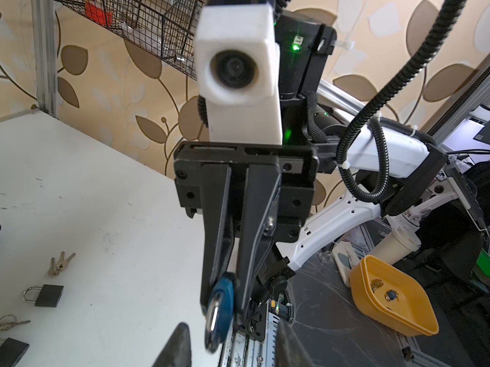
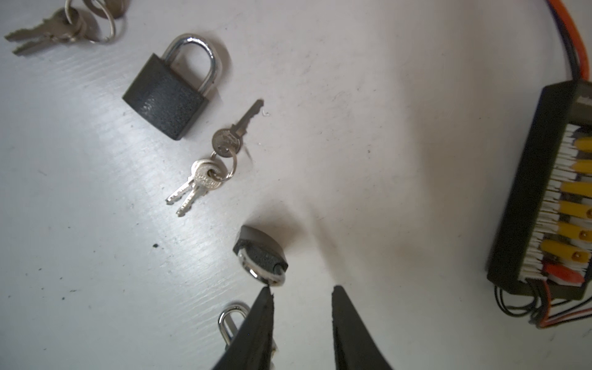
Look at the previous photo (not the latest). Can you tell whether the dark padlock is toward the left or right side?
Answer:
left
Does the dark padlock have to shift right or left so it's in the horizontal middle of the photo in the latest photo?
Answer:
right
